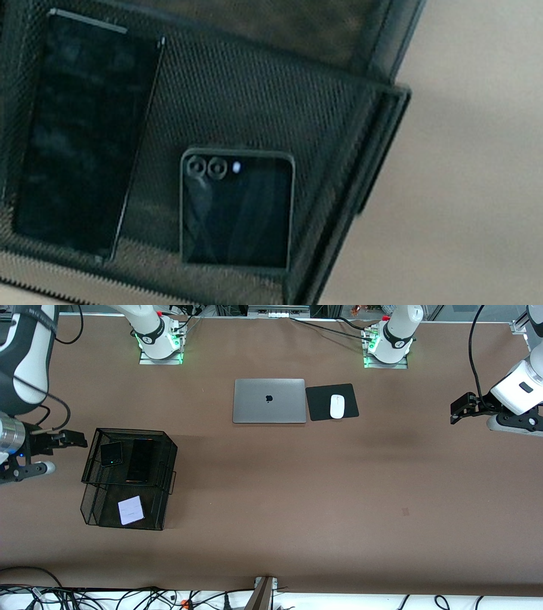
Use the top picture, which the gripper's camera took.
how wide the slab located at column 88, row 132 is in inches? 2.8 inches
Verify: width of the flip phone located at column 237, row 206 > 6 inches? no
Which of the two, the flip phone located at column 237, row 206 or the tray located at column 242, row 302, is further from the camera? the tray
